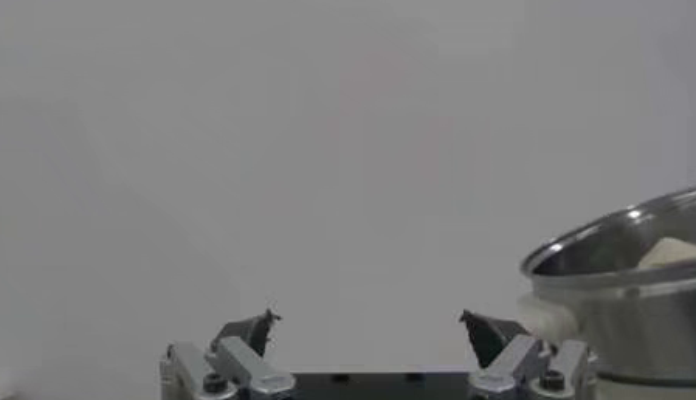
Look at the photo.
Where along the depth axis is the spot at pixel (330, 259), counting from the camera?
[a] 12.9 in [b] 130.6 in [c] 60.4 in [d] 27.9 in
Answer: [d]
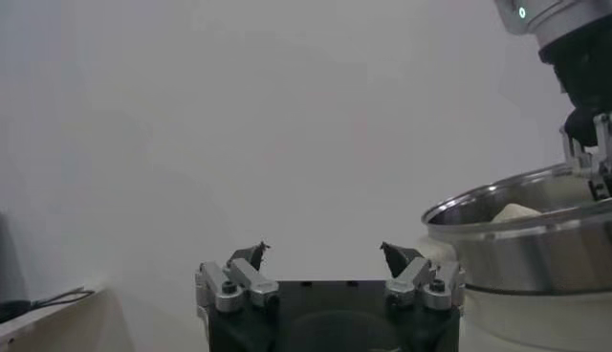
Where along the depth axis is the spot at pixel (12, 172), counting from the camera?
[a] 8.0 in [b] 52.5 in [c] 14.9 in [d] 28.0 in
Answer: [d]
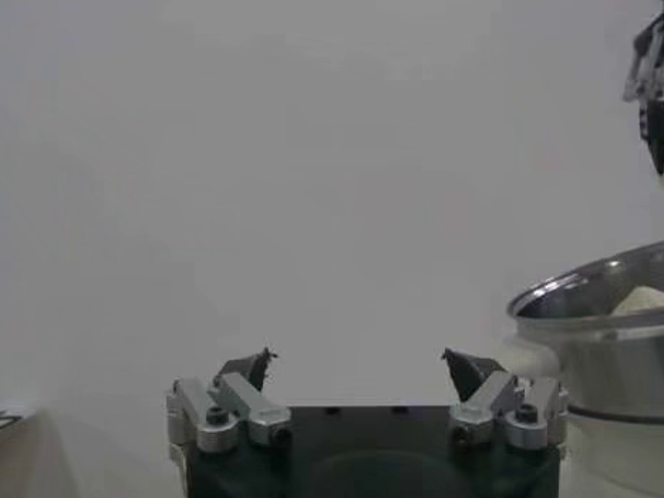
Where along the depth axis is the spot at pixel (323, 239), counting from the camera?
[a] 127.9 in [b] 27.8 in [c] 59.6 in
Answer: [b]
